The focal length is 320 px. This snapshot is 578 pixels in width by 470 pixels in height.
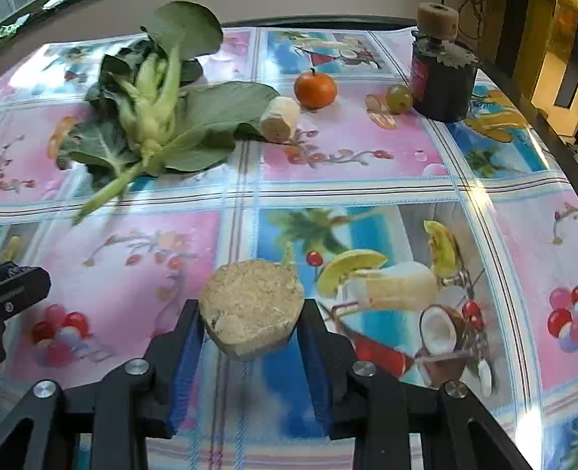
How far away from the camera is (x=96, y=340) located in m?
0.13

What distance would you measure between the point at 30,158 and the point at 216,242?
0.22 m

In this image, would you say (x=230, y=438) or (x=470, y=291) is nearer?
(x=230, y=438)

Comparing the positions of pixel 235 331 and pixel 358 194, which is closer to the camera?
pixel 235 331

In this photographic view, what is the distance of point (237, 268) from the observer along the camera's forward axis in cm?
10.9

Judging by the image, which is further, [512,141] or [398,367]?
[512,141]

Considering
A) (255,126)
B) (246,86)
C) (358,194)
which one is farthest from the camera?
(246,86)

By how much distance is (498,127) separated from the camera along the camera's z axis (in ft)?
0.68

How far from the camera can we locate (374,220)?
0.17 metres

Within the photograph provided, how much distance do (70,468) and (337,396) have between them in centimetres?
6.8

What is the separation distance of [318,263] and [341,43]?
0.908 ft

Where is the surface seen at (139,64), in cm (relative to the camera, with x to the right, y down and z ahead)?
(-11.9, -14.1, 21.0)

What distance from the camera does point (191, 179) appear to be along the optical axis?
0.631 feet

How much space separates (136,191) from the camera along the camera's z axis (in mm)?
189

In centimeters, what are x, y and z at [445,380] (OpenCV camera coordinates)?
(7.0, 6.2, 11.4)

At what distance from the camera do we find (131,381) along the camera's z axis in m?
0.07

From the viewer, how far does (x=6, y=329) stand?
0.421ft

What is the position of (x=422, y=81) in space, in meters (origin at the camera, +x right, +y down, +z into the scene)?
(0.105, -0.114, 0.203)

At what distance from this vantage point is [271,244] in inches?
6.32

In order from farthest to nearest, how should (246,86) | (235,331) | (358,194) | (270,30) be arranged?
(270,30)
(246,86)
(358,194)
(235,331)

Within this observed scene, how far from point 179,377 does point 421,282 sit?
0.12m

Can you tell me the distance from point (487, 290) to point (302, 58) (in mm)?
264

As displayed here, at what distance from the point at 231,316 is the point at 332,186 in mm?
110
